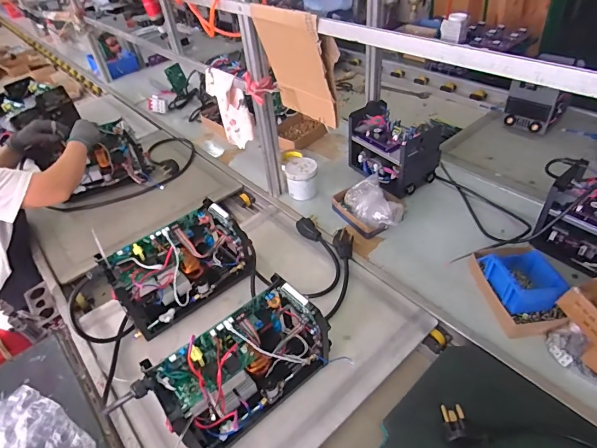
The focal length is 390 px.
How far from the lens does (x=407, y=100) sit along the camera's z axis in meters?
1.85

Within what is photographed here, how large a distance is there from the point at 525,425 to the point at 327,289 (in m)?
0.45

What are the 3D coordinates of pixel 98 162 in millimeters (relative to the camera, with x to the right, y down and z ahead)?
(-674, -207, 1301)

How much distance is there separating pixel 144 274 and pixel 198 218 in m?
0.18

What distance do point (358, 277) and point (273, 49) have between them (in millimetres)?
572

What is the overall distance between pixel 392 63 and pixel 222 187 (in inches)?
50.53

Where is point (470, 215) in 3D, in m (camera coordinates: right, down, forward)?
(0.482, -0.024, 1.077)

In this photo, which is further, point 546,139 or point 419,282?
point 546,139

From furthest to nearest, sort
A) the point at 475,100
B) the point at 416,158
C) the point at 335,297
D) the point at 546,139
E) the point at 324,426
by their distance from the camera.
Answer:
the point at 475,100 > the point at 546,139 > the point at 416,158 > the point at 335,297 > the point at 324,426

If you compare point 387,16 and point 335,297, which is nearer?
point 335,297

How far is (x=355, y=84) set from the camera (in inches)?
79.43

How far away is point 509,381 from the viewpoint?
0.69 m

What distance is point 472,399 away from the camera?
66.5 centimetres

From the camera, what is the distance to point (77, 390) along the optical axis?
0.80 meters

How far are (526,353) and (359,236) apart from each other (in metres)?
0.46

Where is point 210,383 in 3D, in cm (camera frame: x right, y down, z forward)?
(-14.2, 25.8, 62.4)

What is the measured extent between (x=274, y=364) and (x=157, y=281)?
303mm

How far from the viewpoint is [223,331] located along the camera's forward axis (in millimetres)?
672

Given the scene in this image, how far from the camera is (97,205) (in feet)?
4.24

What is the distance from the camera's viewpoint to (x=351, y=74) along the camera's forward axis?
82.43 inches

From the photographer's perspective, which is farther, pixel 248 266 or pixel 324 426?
pixel 248 266

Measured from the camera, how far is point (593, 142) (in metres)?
1.27

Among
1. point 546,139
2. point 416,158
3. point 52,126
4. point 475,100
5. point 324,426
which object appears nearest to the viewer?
point 324,426
